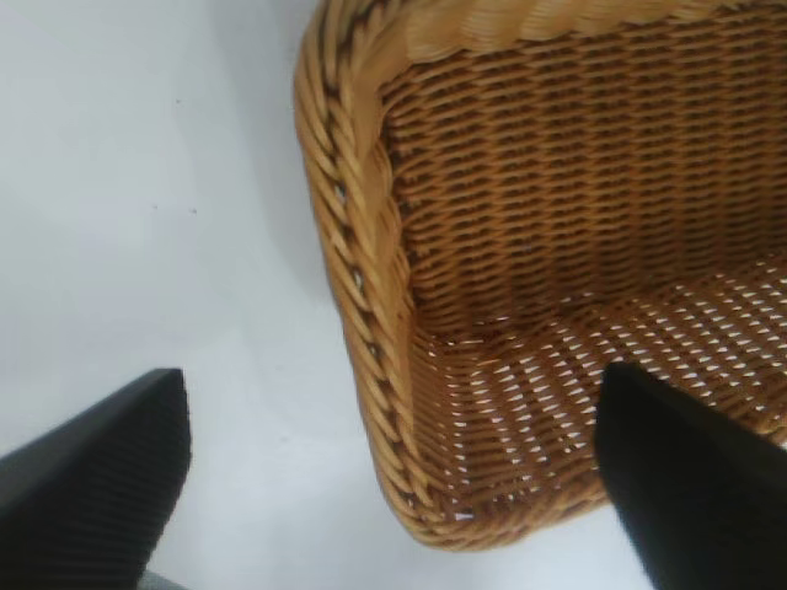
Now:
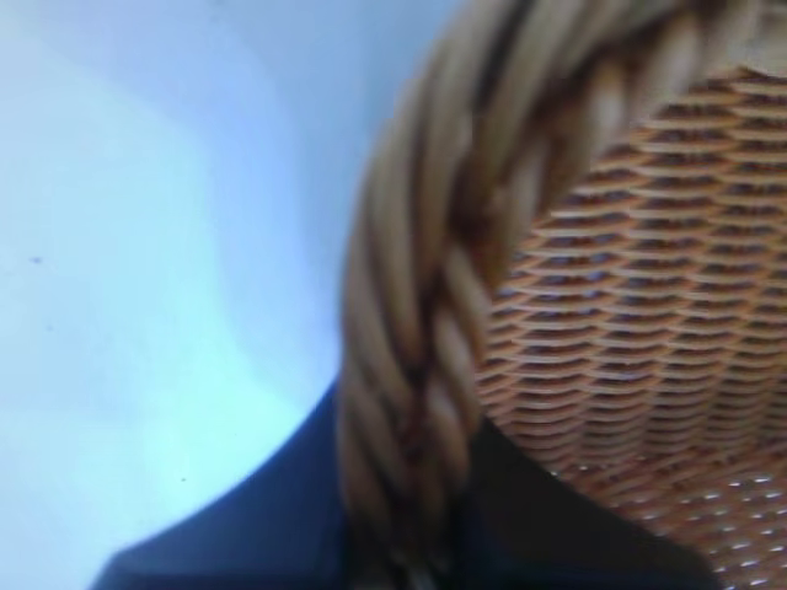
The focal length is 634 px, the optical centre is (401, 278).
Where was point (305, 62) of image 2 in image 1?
hidden
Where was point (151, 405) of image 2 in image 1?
[250, 313]
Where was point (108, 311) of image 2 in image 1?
[224, 246]
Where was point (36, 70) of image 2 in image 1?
[185, 98]
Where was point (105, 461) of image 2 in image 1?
[221, 357]
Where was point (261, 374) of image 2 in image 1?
[319, 286]
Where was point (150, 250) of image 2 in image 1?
[248, 203]
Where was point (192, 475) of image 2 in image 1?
[277, 367]
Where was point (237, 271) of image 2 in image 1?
[301, 213]
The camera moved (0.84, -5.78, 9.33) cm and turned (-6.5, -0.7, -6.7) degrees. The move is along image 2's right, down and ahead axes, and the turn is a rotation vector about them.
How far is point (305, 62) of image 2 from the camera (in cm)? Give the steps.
In image 1: hidden, so can't triangulate
Estimated depth ≈ 14.1 cm
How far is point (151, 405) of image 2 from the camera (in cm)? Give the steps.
In image 1: (250, 313)
Lens distortion: small
Without the rotation = (250, 313) rotated by (6.5, 0.7, 6.7) degrees = (259, 224)
Parallax in y = 224 - 405 = -181 px
Pixels from centre = 224 - 278 = -54 px
Depth = (focal length × move down - pixels from centre × move ahead) / parallax = (634 × (-5.78) - (-54) × 9.33) / (-181) = (-3664.52 - (-503.82)) / (-181) = -3160.7 / (-181) = 17.5 cm
